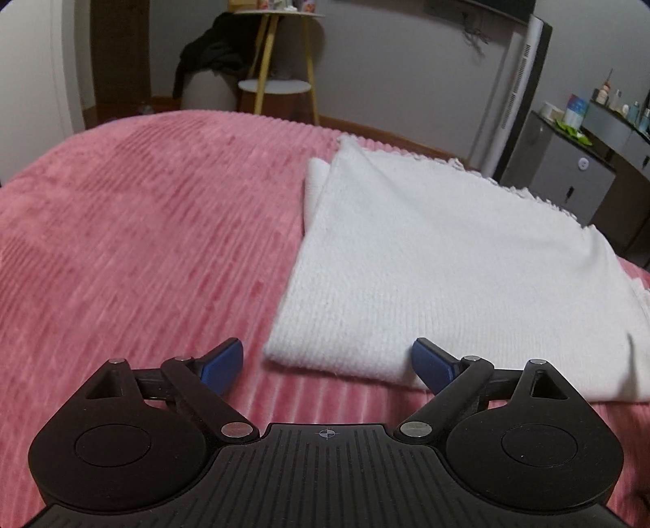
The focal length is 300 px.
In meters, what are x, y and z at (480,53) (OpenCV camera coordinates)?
(0.815, -1.145, 1.140)

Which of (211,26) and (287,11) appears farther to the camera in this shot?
(211,26)

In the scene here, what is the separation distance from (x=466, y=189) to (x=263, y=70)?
131.2cm

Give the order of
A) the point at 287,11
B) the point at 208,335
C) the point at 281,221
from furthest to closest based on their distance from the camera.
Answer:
1. the point at 287,11
2. the point at 281,221
3. the point at 208,335

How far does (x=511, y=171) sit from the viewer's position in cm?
131.0

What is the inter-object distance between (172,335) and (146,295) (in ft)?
0.132

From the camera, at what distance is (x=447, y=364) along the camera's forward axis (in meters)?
0.108

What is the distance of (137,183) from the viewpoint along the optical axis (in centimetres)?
26.9

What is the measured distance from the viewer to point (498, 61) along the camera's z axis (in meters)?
1.126

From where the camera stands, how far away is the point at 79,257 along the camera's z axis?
0.196 metres

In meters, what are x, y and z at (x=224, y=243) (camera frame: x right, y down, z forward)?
(-0.078, -0.020, 0.226)

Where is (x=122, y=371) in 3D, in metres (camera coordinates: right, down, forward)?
(-0.066, 0.033, 0.079)

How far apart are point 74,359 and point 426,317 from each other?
8.94 inches

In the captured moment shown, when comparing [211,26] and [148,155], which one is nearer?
[148,155]

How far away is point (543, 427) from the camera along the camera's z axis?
0.052m

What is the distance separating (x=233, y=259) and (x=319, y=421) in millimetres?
129

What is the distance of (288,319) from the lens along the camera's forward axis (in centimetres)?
15.7

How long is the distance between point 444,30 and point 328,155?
150.0 centimetres

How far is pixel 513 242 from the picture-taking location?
27.0 centimetres

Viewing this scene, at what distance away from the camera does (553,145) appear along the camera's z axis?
93.6 centimetres

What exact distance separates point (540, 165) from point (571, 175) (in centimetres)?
16.7

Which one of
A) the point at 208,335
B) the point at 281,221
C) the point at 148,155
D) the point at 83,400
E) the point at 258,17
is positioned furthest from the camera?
the point at 258,17

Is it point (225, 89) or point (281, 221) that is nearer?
point (281, 221)
